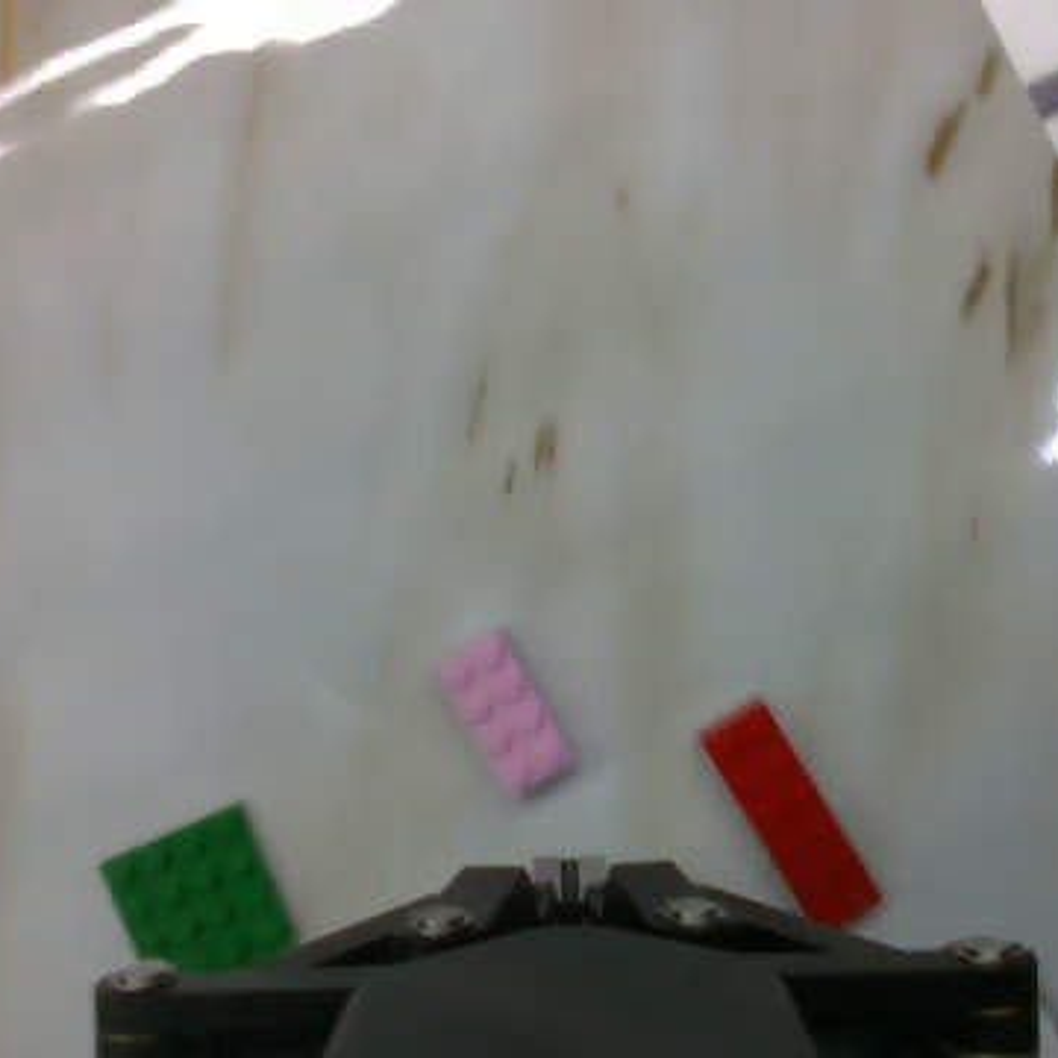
For the red Lego brick, the width is 16 millimetres.
The span of the red Lego brick along its longest direction is 51 millimetres.
